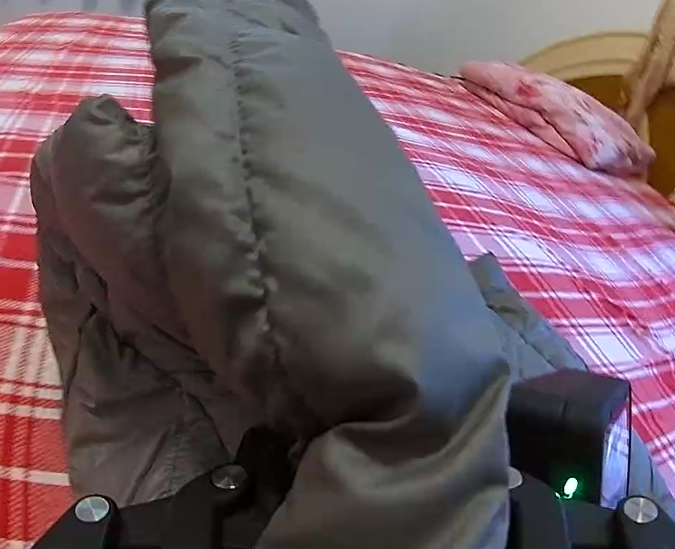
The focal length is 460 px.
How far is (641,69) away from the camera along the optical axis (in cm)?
116.2

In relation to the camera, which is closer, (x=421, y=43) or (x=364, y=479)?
(x=364, y=479)

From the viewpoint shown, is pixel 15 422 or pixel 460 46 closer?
pixel 15 422

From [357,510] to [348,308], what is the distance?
3.3cm

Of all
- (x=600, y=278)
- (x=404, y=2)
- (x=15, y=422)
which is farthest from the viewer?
(x=404, y=2)

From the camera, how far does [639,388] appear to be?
14.65 inches

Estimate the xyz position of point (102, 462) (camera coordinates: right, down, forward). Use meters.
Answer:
(-0.080, 0.063, 0.131)

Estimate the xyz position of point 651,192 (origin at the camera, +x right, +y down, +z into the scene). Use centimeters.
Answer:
(94.7, -24.5, 113.6)

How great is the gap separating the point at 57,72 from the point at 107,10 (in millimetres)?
1406

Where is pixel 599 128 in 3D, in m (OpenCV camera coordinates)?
(0.716, -0.400, 1.063)

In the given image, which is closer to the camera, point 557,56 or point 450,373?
point 450,373

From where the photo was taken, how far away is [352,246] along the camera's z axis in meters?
0.082

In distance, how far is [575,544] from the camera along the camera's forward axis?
59mm

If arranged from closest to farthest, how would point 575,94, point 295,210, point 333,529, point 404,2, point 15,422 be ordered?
1. point 333,529
2. point 295,210
3. point 15,422
4. point 575,94
5. point 404,2

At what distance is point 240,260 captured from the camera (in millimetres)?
82

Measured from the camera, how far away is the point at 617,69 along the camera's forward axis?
1.297 metres

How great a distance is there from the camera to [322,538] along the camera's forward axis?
6.2 centimetres

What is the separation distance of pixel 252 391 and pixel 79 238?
0.218 ft

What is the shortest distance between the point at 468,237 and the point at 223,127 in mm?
456

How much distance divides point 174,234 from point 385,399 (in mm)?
51

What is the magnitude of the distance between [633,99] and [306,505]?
1646 mm

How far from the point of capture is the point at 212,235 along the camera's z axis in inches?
3.25

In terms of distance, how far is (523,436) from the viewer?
9.9 cm
